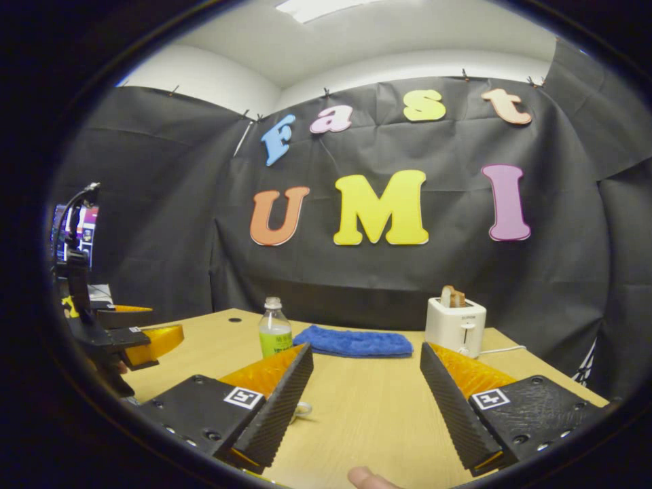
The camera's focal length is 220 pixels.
does pixel (511, 339) sit further than 300 mm away from the lens Yes.
Okay, the bottle at (276, 329) versus pixel (386, 93): which one's closer to the camera? The bottle at (276, 329).
farther from camera: pixel (487, 242) or pixel (232, 146)? Pixel (232, 146).
Estimate the camera's range to pixel (450, 299). 492 mm.
From the camera's point of view, is pixel (516, 171) or pixel (367, 110) farther away? Pixel (367, 110).
